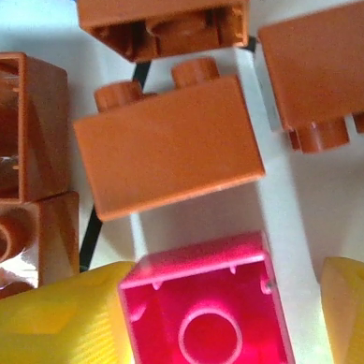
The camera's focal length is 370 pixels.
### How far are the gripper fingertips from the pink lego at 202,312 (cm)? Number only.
1.8

